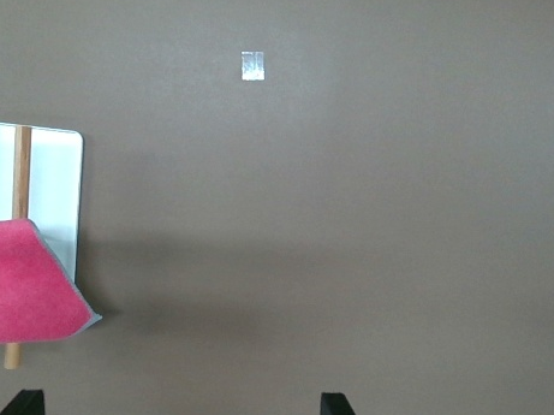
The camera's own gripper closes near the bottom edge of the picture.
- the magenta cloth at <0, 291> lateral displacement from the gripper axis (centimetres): left by 18.8
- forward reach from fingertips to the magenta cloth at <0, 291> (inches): 10.4
